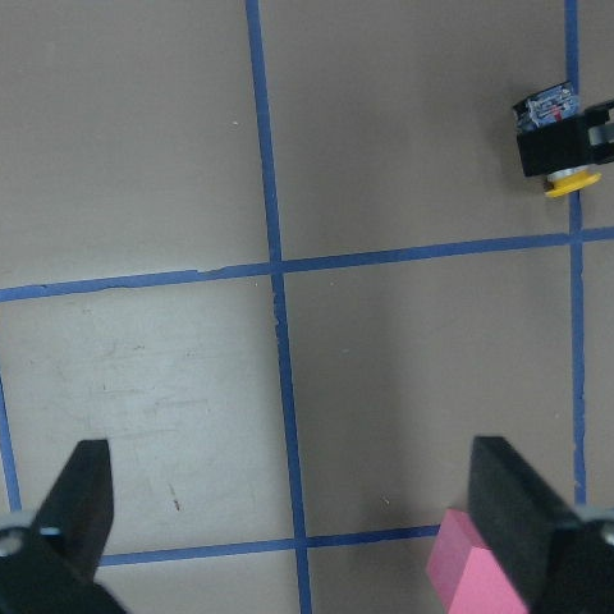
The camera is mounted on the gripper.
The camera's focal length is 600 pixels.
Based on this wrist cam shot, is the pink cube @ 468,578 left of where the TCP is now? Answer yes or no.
no
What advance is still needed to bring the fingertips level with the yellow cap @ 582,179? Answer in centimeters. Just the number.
30.2
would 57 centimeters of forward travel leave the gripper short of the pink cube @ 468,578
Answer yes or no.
no
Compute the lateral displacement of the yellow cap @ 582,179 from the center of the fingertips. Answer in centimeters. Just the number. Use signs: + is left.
-22.7
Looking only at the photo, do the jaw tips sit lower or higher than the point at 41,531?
higher
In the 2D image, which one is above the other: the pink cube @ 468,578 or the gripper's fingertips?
the gripper's fingertips
